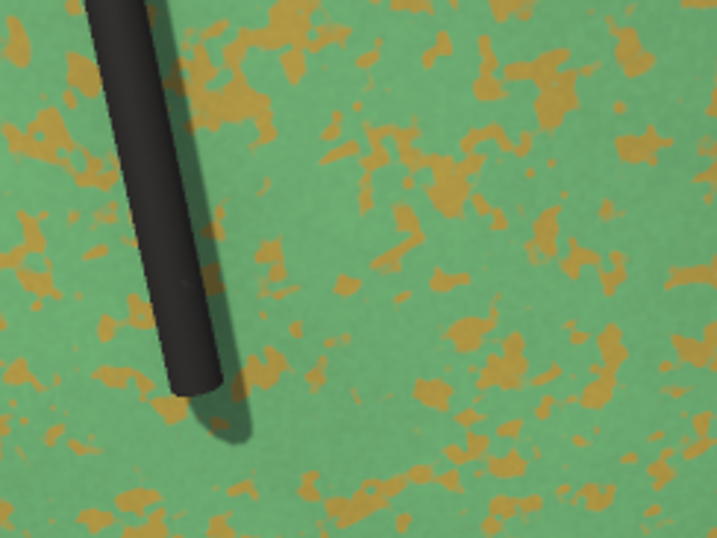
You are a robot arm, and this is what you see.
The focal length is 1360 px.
Work out how far the surface at column 627, row 119 is from the camera's viewpoint. (in centimeters) Roughly is fine. Answer in JSON.
=> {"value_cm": 9}
How far off is the surface at column 257, row 286 from whoever took this picture (centimeters)? Roughly is fine. Answer in JSON.
=> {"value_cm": 10}
The surface at column 412, row 33 — depth (centimeters)? Roughly is fine. Answer in JSON.
=> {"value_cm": 9}
Tell me the distance from the viewpoint to the surface at column 71, row 298. (in centimeters) Roughly is fine. Answer in JSON.
=> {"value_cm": 9}
What's the depth of the surface at column 509, row 442 in this frame (centimeters)? Roughly is fine. Answer in JSON.
=> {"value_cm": 10}
distance camera the surface at column 116, row 16
(in centimeters) Roughly is fine. Answer in JSON.
=> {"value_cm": 9}
